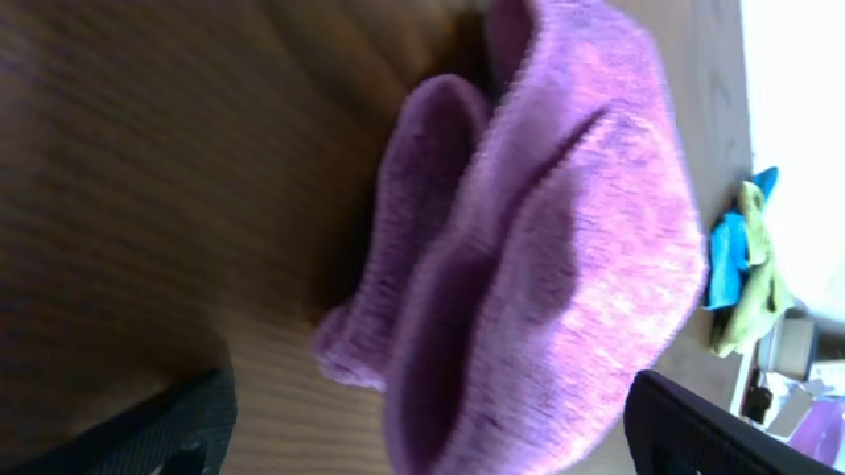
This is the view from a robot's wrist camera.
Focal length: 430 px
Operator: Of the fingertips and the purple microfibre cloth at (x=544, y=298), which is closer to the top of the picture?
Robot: The purple microfibre cloth at (x=544, y=298)
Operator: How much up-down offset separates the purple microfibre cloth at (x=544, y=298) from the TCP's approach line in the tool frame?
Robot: Up: 13 mm
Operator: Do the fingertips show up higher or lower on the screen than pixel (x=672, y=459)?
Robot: Higher
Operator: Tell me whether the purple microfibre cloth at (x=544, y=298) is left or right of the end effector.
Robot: Right
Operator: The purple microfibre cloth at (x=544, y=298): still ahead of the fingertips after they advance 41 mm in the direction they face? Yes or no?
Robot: No
